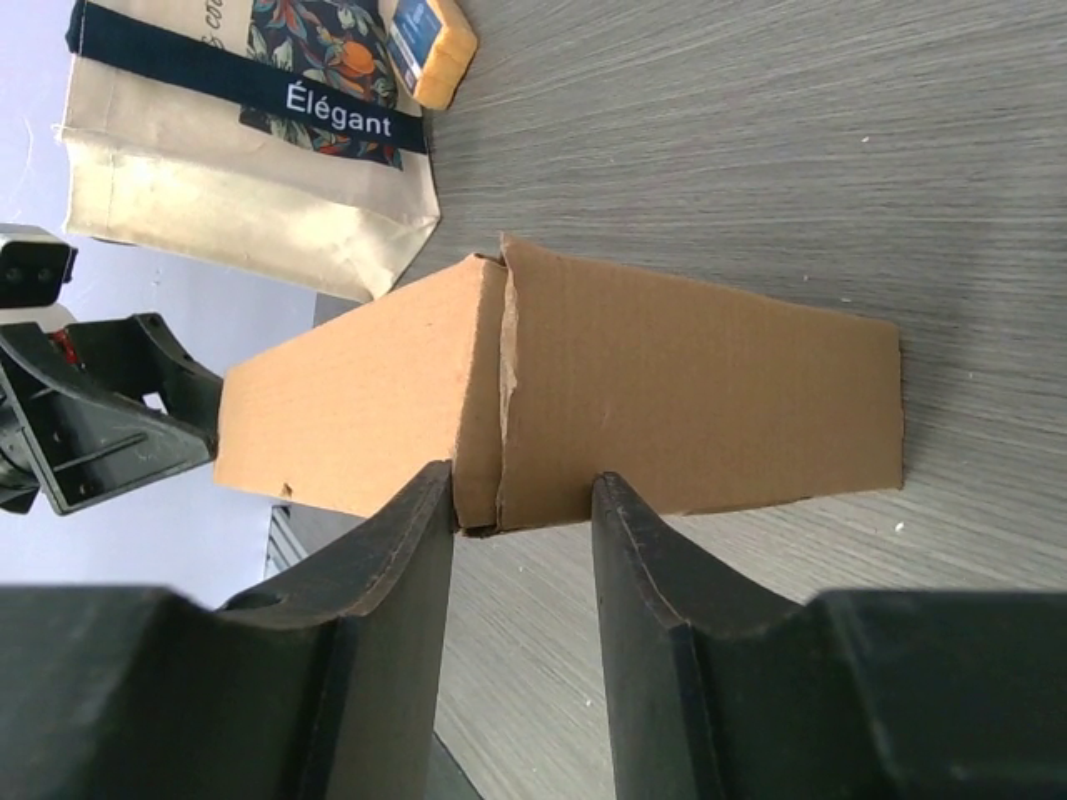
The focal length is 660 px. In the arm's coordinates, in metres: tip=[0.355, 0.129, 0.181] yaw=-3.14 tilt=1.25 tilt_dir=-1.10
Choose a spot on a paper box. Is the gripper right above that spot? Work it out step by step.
Paper box: at (539, 367)
Where the gripper would land: (880, 483)
Gap right in the image ≈ 0.013 m (as if seen from straight overhead; perspective puts the point's pixel left of the landing spot)
Gap up in the image ≈ 0.023 m
Image right, in the arm's axes = (cos(yaw), sin(yaw)) = (cos(-3.14), sin(-3.14)) = (-1.000, -0.002)
Image up, in the arm's axes = (-sin(yaw), cos(yaw)) = (0.002, -1.000)
Move = gap right × image right + gap up × image up = 0.013 × (-1.000, -0.002) + 0.023 × (0.002, -1.000) = (-0.013, -0.023) m
New position = tip + move = (0.355, 0.129) + (-0.013, -0.023) = (0.342, 0.106) m
Distance to move = √((-0.013)² + (-0.023)²) = 0.026 m
Lined up (within 0.02 m)? 0.026 ≥ 0.02, so no
